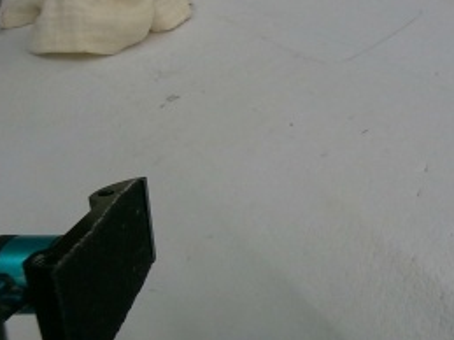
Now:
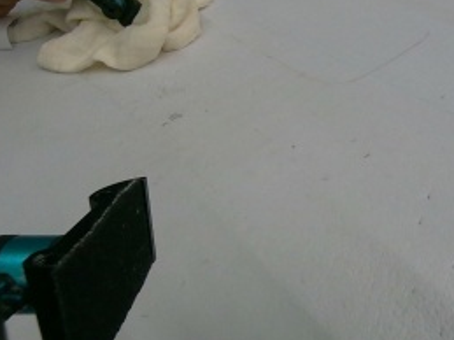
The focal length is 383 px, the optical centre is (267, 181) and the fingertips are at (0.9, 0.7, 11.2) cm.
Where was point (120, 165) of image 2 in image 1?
[119, 147]
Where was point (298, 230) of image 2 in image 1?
[299, 205]
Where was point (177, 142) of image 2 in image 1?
[176, 123]
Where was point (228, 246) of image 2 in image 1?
[229, 223]
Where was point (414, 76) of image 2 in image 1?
[408, 53]
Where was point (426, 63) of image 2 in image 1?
[420, 41]
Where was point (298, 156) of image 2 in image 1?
[297, 134]
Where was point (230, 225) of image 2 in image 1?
[231, 202]
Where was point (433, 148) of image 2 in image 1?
[429, 122]
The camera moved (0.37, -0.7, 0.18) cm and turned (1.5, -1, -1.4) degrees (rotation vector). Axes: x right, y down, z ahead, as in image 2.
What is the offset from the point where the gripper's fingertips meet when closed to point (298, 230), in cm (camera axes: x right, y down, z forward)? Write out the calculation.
In image 1: (299, 205)
Lens distortion: small
Corrected for the turn = (299, 205) rotated by (-1.5, 1, 1.4) degrees = (305, 216)
Shift in y = 216 - 230 = -14 px
Pixels from centre = 216 - 181 = 35 px
Depth = (focal length × move down - pixels from centre × move ahead) / shift = (383 × (-0.7) - 35 × 0.18) / (-14) = (-268.1 - 6.3) / (-14) = -274.4 / (-14) = 19.6 cm
Right of the camera = (x - centre x) × depth / focal length = (298 - 267) × 19.6 / 383 = 1.6 cm
Down from the camera = (y - centre y) × depth / focal length = (230 - 181) × 19.6 / 383 = 2.5 cm
Offset = (right, down, depth) - fingertips = (1.6, 2.5, 19.6) - (0.9, 0.7, 11.2) = (0.7, 1.8, 8.4) cm
Would closing now pinch that exact spot? no
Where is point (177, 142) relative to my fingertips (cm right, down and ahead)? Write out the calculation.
In image 1: (176, 123)
Lens distortion: small
Corrected for the turn = (176, 123) rotated by (-1.5, 1, 1.4) degrees = (185, 131)
Shift in y = 131 - 142 = -11 px
Pixels from centre = 131 - 181 = -50 px
Depth = (focal length × move down - pixels from centre × move ahead) / shift = (383 × (-0.7) - (-50) × 0.18) / (-11) = (-268.1 - (-9)) / (-11) = -259.1 / (-11) = 23.6 cm
Right of the camera = (x - centre x) × depth / focal length = (177 - 267) × 23.6 / 383 = -5.5 cm
Down from the camera = (y - centre y) × depth / focal length = (142 - 181) × 23.6 / 383 = -2.4 cm
Offset = (right, down, depth) - fingertips = (-5.5, -2.4, 23.6) - (0.9, 0.7, 11.2) = (-6.4, -3.1, 12.4) cm
Would closing now pinch that exact spot? no
